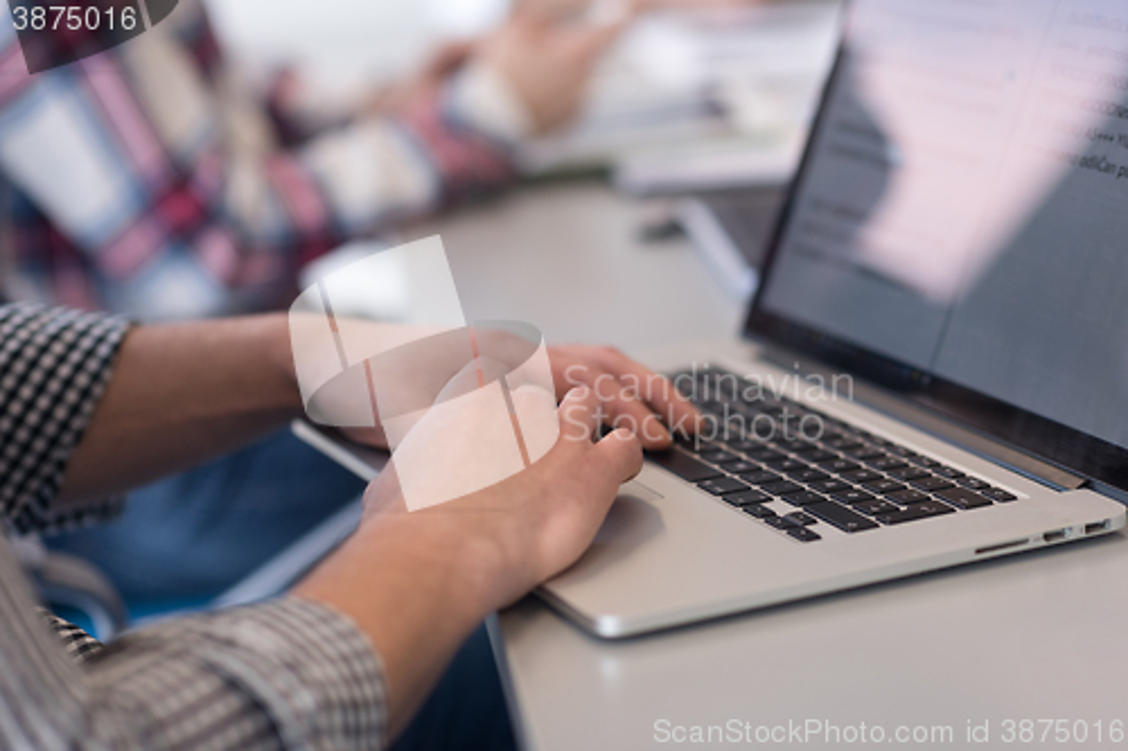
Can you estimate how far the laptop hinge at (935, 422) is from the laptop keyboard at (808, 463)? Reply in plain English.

My estimate is 8.9 cm.

